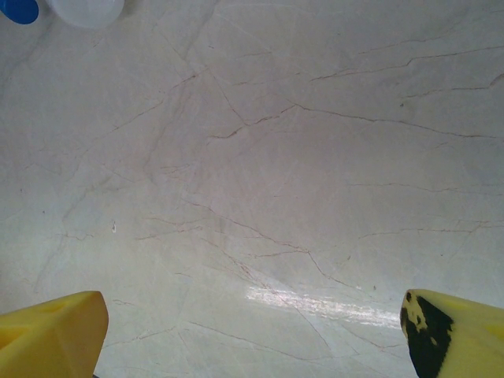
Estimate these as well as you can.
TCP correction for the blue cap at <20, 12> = Left: 0.22 meters / up: 0.09 meters.
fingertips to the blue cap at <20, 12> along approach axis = 0.26 meters.
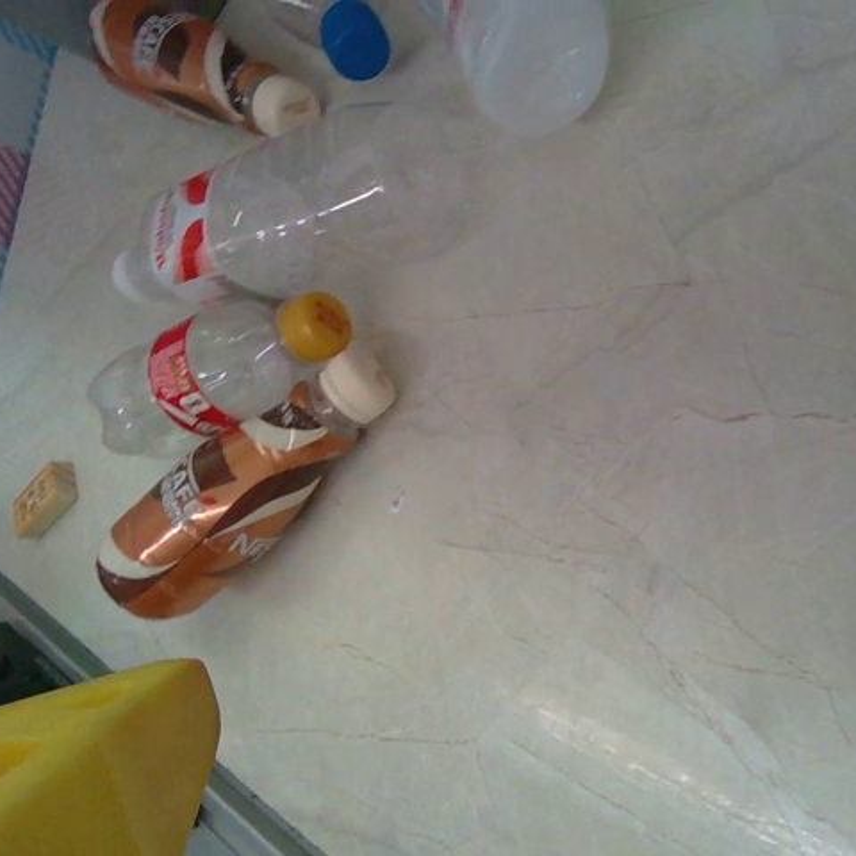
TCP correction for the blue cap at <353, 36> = Left: 0.09 meters / up: 0.09 meters.
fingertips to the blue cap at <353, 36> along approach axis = 0.30 meters.
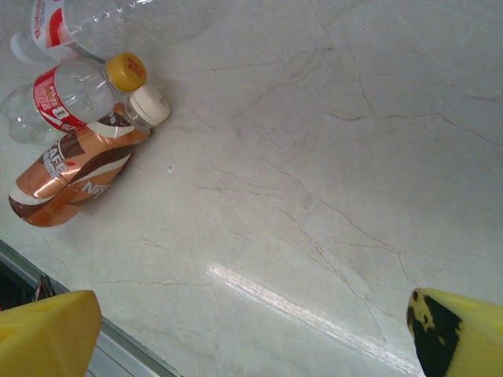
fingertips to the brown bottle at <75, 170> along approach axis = 0.17 meters.
